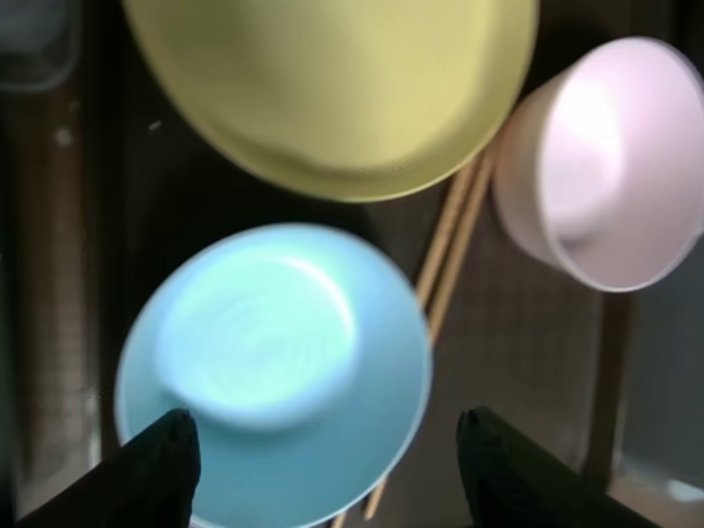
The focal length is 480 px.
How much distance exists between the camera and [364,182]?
22.1cm

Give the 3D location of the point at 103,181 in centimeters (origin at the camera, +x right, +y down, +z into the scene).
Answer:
(-10.0, -3.3, 18.5)

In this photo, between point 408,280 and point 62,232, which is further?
point 408,280

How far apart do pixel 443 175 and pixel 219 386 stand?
0.462 ft

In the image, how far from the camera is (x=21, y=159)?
0.566 ft

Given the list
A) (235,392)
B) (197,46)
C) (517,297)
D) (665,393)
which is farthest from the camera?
(665,393)

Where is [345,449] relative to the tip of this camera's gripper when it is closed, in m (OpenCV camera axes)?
(0.003, 0.049, 0.116)

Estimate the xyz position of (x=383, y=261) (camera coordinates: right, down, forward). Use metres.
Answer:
(0.012, -0.001, 0.192)

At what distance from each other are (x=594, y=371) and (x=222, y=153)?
0.259 meters

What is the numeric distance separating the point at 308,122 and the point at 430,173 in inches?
2.40

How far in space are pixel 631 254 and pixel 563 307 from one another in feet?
0.156

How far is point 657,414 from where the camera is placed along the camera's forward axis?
309 millimetres

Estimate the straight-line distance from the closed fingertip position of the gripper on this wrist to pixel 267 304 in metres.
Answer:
0.128

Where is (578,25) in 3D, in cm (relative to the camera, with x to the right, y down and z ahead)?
(12.6, -13.3, 27.2)

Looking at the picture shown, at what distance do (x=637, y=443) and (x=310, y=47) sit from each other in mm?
317

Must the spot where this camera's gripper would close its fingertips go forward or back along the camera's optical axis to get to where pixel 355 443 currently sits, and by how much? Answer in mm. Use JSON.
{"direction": "forward", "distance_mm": 115}

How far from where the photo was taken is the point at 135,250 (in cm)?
19.3

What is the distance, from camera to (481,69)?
0.790 ft

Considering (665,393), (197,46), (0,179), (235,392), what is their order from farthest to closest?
1. (665,393)
2. (235,392)
3. (197,46)
4. (0,179)

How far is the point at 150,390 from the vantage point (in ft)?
0.615

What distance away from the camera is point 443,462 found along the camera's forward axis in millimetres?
268

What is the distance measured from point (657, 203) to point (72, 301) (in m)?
0.297

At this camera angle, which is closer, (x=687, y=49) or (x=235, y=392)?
(x=235, y=392)

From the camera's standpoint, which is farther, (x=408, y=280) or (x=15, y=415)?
(x=408, y=280)

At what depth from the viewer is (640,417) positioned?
0.319 m

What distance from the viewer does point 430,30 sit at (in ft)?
0.768

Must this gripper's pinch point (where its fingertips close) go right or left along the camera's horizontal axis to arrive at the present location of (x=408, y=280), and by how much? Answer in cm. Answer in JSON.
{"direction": "right", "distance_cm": 3.5}
